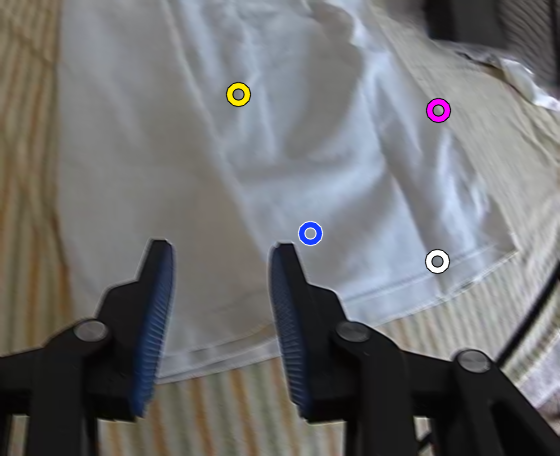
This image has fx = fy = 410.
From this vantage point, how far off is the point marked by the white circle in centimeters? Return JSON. {"estimate_cm": 22.9}
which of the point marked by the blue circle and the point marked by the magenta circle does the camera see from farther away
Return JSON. {"estimate": "point marked by the magenta circle"}
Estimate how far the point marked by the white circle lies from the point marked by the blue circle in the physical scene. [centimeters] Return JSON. {"estimate_cm": 8.3}
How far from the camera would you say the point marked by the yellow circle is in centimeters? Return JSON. {"estimate_cm": 23.6}
